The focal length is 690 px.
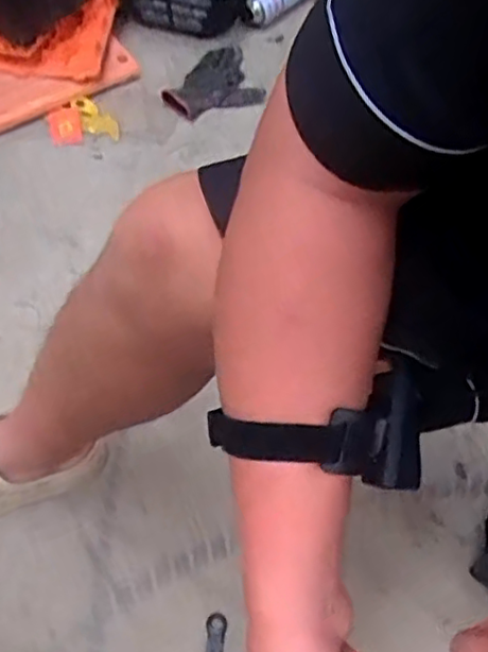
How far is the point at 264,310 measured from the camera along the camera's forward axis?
1.142 feet

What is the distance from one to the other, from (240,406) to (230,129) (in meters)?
0.929

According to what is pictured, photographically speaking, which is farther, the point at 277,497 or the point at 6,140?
the point at 6,140

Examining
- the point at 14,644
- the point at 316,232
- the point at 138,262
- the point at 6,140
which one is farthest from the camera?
the point at 6,140

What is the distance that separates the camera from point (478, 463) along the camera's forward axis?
34.27 inches

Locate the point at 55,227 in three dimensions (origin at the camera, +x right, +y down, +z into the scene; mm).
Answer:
(-285, -148, 1069)

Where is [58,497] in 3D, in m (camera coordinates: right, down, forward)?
(-0.220, 0.204, 0.823)

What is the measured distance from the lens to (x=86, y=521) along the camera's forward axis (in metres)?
0.811

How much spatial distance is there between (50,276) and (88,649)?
0.513 metres

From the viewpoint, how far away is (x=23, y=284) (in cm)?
100.1

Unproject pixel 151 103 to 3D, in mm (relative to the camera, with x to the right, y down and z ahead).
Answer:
(-164, -394, 1258)

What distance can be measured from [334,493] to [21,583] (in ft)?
1.798

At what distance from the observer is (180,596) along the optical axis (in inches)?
30.31

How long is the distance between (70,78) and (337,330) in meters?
1.043

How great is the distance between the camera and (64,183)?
1.119 meters

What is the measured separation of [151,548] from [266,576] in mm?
461

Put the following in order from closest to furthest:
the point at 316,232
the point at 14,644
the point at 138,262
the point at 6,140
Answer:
the point at 316,232, the point at 138,262, the point at 14,644, the point at 6,140

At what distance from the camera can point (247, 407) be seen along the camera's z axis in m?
0.365

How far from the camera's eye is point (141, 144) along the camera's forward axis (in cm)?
119.0

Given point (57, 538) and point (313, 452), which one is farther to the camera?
point (57, 538)

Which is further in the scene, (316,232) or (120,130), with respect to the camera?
(120,130)

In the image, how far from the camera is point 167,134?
120.6 centimetres

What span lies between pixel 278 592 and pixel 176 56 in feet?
3.779
